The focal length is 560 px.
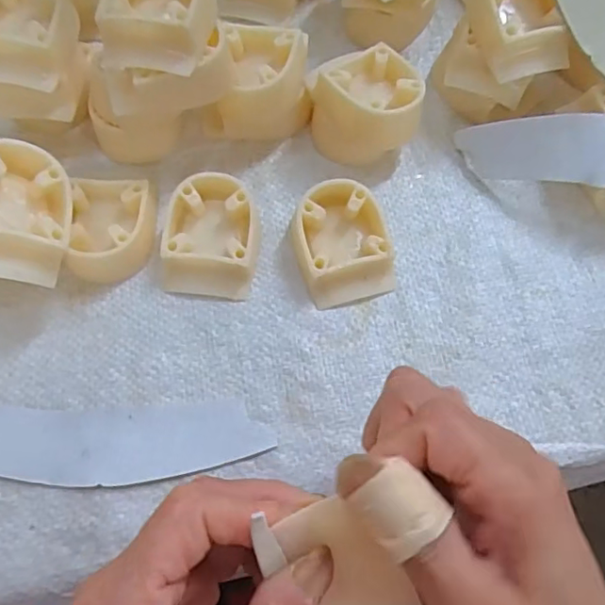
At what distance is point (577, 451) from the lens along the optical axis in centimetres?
27.1

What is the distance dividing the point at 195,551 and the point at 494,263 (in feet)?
0.703

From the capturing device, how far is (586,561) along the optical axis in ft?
0.536

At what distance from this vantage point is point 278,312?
28.9cm

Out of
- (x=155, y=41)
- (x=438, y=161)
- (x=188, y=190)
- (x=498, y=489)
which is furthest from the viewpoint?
(x=438, y=161)

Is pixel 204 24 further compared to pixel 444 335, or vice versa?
pixel 444 335

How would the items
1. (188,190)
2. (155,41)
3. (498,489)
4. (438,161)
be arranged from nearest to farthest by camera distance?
(498,489) → (155,41) → (188,190) → (438,161)

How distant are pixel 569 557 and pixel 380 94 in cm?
23.9

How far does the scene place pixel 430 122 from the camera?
1.099ft

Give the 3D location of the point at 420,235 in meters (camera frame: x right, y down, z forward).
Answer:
(0.065, -0.037, 0.307)

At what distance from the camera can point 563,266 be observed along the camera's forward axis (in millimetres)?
303

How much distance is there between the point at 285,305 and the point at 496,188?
5.46 inches

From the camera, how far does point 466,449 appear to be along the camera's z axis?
0.159 metres

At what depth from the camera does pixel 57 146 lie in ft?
1.032

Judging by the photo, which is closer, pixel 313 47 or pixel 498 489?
pixel 498 489

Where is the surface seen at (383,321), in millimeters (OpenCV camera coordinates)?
(42, 10, 289)

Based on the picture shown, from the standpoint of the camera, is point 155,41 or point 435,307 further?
point 435,307

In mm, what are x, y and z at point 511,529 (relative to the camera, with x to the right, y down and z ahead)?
(58, 63, 156)

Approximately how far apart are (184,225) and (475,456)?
0.195m

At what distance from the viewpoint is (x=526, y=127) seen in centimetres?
29.5

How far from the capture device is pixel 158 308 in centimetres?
28.6

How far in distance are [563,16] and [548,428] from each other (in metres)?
0.210

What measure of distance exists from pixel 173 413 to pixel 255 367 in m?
0.045
